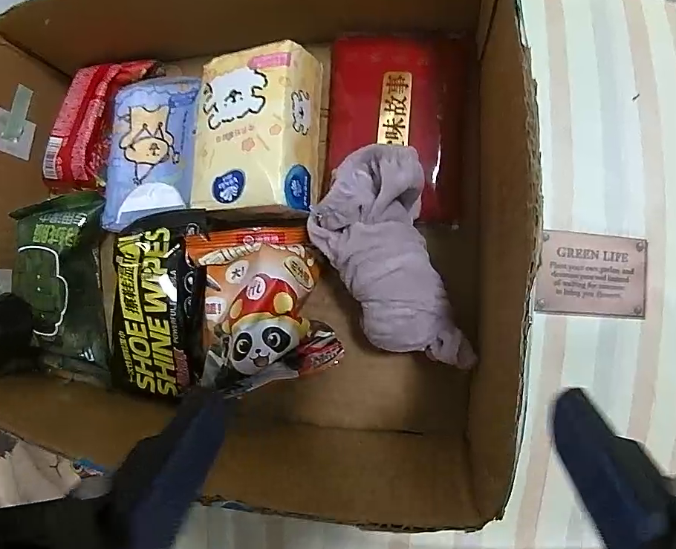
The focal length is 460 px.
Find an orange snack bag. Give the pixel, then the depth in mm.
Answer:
[261, 313], 214 mm

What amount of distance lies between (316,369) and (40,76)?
29.8 centimetres

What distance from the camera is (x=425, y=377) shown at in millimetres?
240

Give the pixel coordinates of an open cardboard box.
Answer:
(502, 76)

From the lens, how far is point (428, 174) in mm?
233

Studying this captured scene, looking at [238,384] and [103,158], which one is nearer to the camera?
[238,384]

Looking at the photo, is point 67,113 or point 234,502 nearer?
point 234,502

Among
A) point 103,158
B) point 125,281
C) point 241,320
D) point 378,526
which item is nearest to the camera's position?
point 378,526

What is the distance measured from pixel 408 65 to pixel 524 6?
0.335 ft

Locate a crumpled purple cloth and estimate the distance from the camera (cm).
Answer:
[383,261], 20.4 cm

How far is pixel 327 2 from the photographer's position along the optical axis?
223mm

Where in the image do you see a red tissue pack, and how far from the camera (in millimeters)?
[402, 120], 236 millimeters

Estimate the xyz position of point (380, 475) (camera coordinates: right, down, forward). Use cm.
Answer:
(1.7, 8.5, 18.0)

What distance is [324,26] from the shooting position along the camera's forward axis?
24.6cm

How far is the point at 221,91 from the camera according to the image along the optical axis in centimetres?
23.0

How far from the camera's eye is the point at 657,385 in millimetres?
222

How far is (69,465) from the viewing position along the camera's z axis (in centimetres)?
29.9

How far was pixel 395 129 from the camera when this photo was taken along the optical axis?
0.236m

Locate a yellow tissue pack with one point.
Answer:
[261,128]

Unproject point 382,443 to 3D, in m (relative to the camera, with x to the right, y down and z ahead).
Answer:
(0.021, 0.086, 0.221)

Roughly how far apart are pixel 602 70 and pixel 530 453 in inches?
9.59

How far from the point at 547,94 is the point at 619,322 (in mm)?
145
